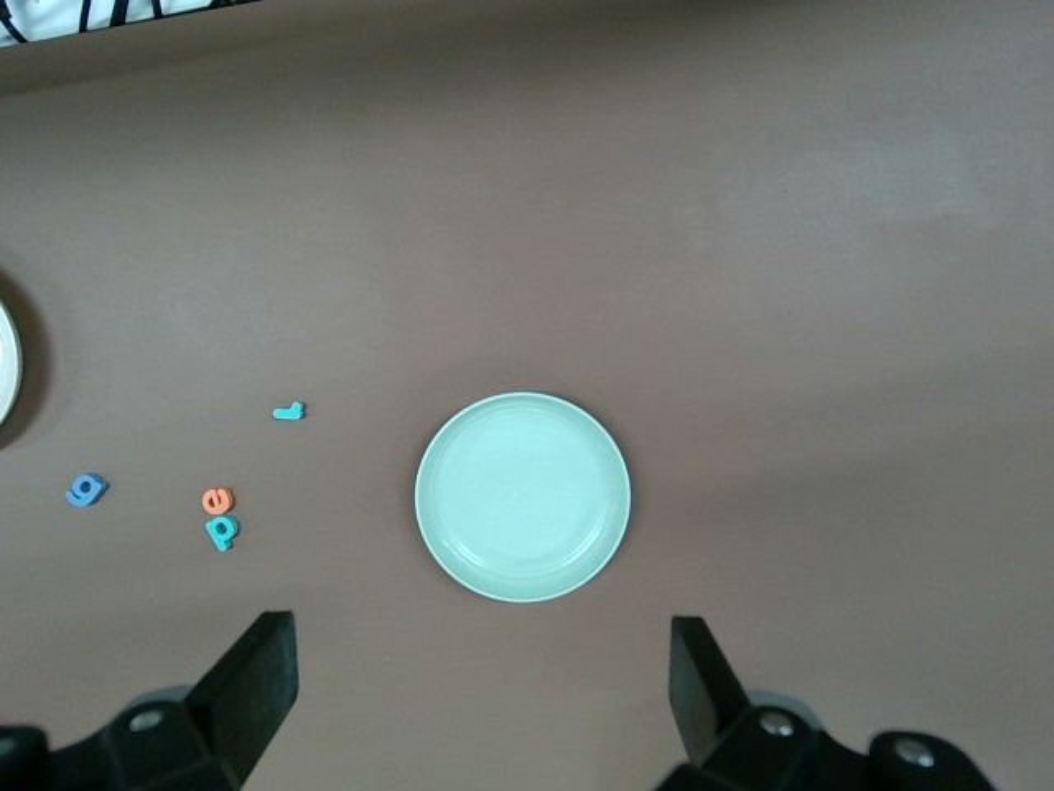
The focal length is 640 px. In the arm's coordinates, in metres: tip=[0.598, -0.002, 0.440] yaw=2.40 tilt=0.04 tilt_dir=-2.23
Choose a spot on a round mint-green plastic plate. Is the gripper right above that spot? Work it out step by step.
Round mint-green plastic plate: pixel (521, 493)
Spot straight below the gripper: (516, 426)
Offset right in the picture ~ 0.004 m
Offset up in the picture ~ -0.065 m
Picture right, in the arm's axes = (cos(yaw), sin(yaw)) = (cos(2.40), sin(2.40)) = (-0.737, 0.675)
Picture up, in the arm's axes = (-sin(yaw), cos(yaw)) = (-0.675, -0.737)
Move = offset right * picture right + offset up * picture up = 0.004 * (-0.737, 0.675) + (-0.065) * (-0.675, -0.737) = (0.041, 0.051) m
New position = tip + move = (0.598, -0.002) + (0.041, 0.051) = (0.639, 0.049) m
Length of the move = sqrt(0.041**2 + 0.051**2) = 0.065 m
Lined up (within 0.02 m)? 0.065 >= 0.02, so no
